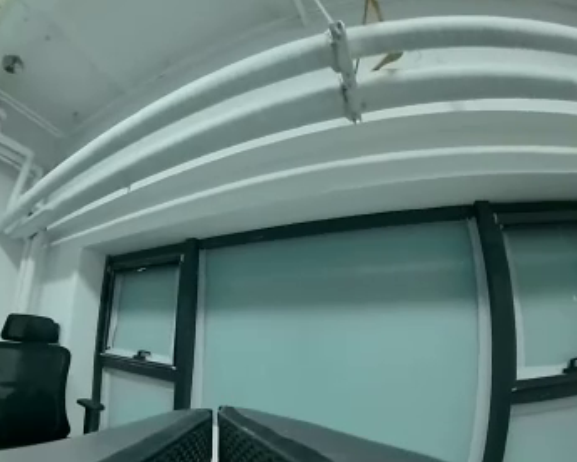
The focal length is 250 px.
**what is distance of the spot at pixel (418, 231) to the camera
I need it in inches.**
52.6 inches

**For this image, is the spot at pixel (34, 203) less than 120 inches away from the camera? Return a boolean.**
true

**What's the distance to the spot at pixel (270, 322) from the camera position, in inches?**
53.0 inches

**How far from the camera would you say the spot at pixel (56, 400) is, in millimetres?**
816 millimetres

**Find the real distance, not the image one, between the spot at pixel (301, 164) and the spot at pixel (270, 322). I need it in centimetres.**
84.4 centimetres

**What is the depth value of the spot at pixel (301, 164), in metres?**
1.275 metres

